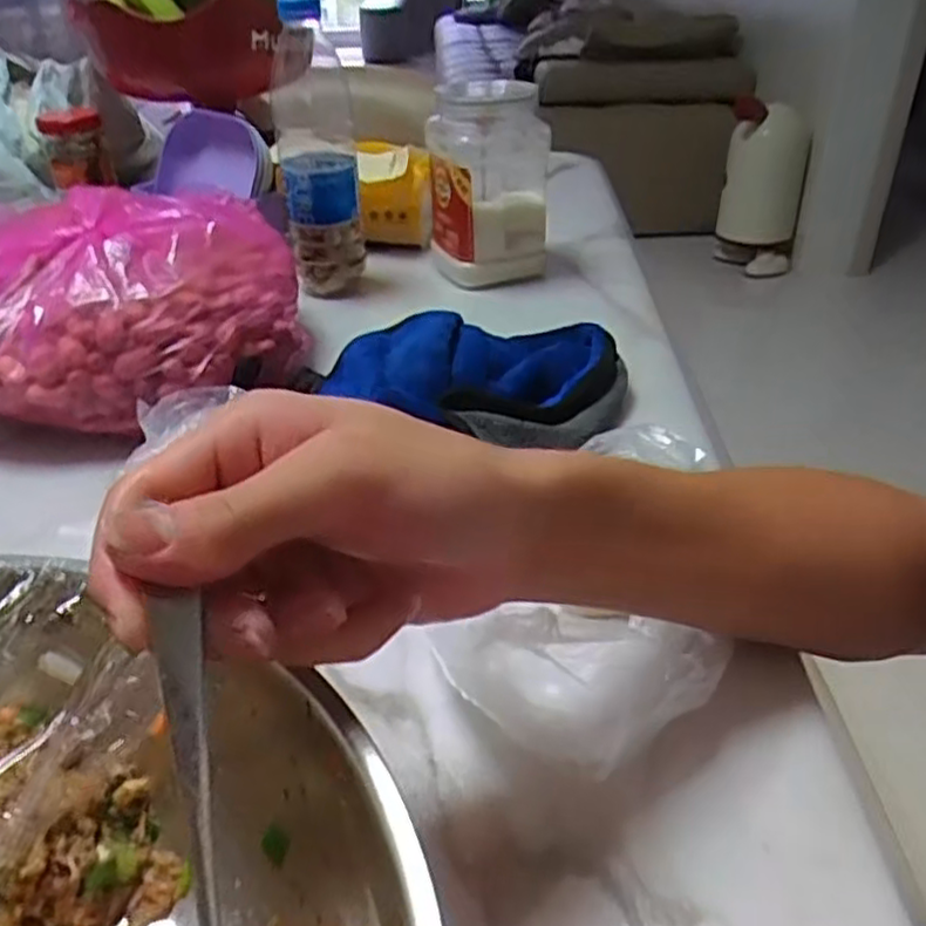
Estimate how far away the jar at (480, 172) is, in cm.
69.3
